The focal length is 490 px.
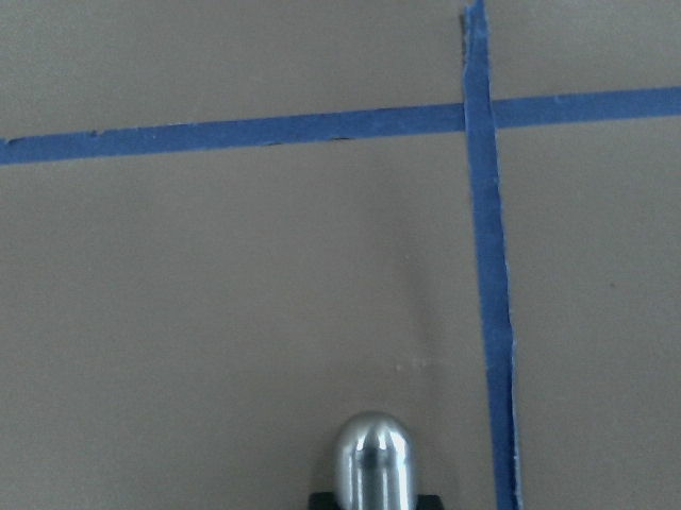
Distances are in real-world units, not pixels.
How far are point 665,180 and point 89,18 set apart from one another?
8.20 inches

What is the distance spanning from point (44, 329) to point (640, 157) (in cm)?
21.0

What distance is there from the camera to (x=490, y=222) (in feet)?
0.540

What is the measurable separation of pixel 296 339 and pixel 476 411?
2.47 inches

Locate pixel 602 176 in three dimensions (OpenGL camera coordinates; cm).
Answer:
(8.6, 2.7, -16.2)

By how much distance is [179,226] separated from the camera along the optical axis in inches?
6.75

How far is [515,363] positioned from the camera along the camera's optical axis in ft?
0.522

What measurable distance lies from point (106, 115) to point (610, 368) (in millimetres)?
191

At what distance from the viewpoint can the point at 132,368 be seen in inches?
6.65

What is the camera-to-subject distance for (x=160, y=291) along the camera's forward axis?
0.559ft

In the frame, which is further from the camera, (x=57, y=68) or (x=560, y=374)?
(x=57, y=68)

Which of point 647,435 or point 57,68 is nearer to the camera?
point 647,435

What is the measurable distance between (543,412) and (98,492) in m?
0.149

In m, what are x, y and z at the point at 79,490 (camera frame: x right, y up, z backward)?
(-0.089, -0.079, -0.167)

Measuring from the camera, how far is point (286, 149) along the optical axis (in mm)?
171

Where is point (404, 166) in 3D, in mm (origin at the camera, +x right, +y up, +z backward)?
(22, 31, -167)

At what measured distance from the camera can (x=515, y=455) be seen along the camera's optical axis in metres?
0.157

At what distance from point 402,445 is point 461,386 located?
0.027 meters

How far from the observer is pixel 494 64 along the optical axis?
6.62 inches

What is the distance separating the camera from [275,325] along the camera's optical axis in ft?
0.546
